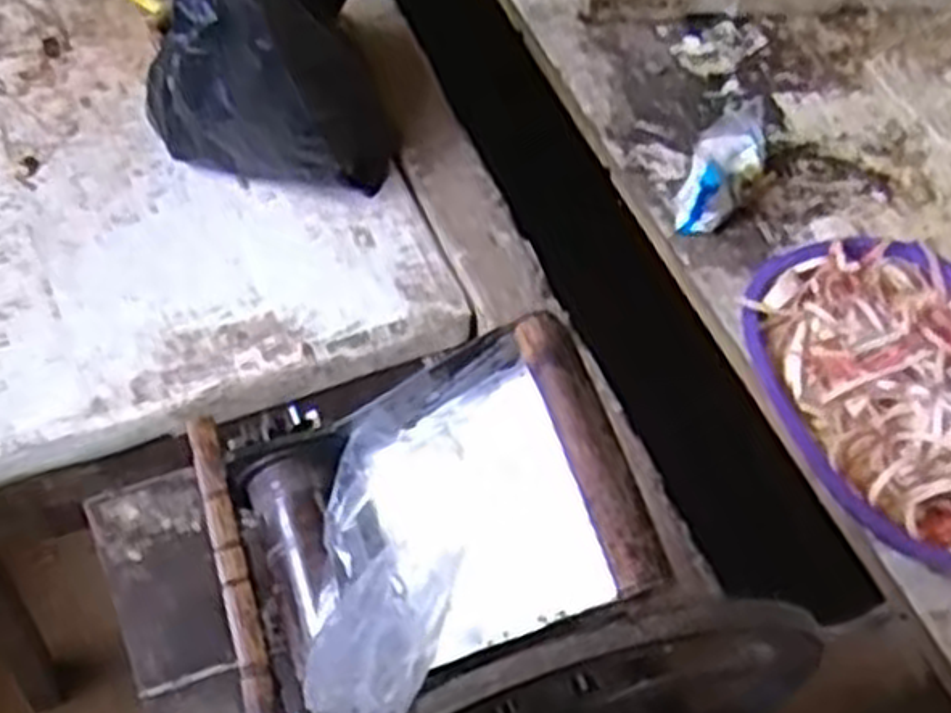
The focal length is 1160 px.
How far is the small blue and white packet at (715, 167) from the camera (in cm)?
107.5
